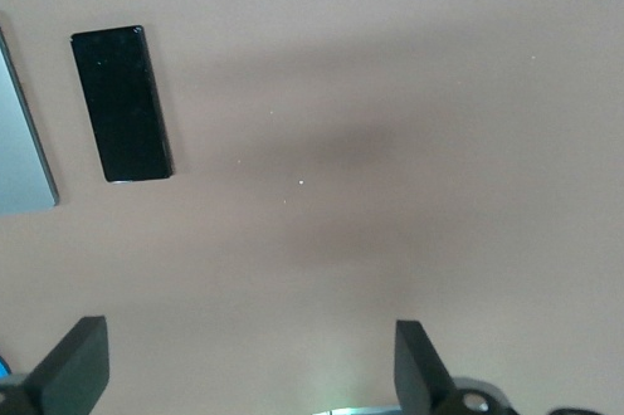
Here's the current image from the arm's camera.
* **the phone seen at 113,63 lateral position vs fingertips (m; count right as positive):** -0.158
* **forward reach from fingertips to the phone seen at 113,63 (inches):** 13.0
